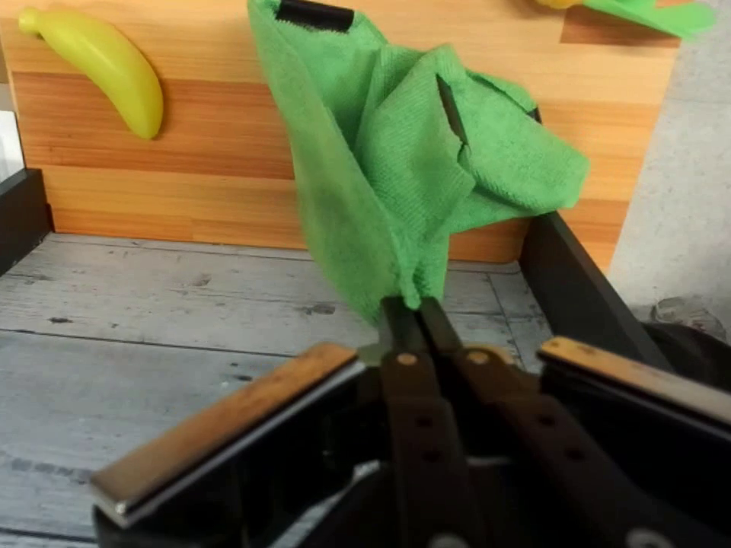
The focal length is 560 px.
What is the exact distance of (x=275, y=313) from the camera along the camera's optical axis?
12.63 inches

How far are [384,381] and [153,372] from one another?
0.622ft

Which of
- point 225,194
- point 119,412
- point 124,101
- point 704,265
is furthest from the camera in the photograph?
point 704,265

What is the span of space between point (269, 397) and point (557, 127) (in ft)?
0.96

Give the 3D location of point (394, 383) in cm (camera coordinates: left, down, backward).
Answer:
(-0.6, 2.2, -11.3)

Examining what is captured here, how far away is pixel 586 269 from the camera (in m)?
0.31

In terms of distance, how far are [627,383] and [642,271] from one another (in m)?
0.95

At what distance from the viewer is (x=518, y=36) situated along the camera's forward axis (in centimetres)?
31.9

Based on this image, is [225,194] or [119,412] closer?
[119,412]

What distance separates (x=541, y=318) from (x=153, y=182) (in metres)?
0.26

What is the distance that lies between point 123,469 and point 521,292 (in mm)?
315

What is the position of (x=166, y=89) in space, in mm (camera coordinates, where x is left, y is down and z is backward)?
(123, -114, -338)

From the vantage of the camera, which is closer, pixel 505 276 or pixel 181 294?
pixel 181 294

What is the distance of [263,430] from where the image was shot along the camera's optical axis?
3.85 inches

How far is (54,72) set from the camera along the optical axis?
0.33 m

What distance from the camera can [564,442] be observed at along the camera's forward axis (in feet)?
0.30

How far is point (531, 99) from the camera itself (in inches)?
12.89

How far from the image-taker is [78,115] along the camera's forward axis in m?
0.35

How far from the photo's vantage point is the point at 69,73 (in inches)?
13.16

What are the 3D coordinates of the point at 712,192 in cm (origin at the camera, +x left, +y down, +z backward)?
(-53.8, -12.8, -91.8)

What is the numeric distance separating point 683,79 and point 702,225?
23.9 cm

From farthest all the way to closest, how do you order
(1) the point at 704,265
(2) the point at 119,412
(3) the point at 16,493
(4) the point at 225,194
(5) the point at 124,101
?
1. (1) the point at 704,265
2. (4) the point at 225,194
3. (5) the point at 124,101
4. (2) the point at 119,412
5. (3) the point at 16,493

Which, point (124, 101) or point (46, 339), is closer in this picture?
point (46, 339)
